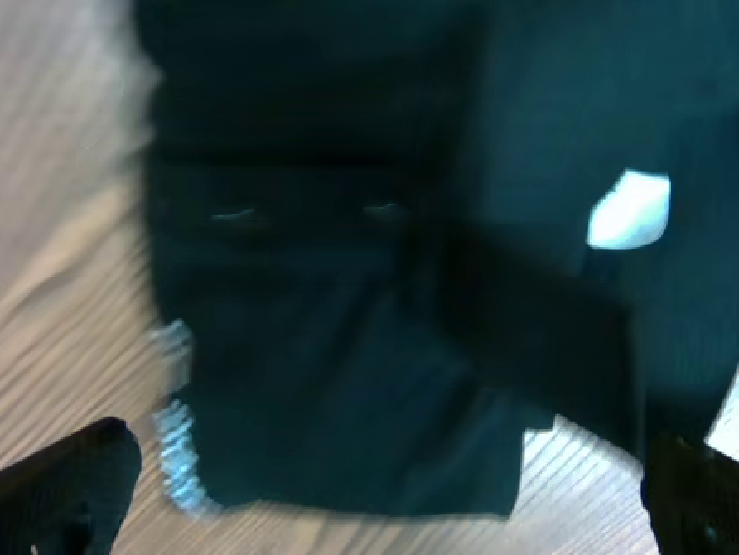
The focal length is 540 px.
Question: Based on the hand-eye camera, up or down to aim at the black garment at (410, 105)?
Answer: up

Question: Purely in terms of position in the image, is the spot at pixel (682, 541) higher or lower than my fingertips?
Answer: lower

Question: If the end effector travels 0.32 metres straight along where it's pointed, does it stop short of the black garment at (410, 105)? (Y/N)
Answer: N

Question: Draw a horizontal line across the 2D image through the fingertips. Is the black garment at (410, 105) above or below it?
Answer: above

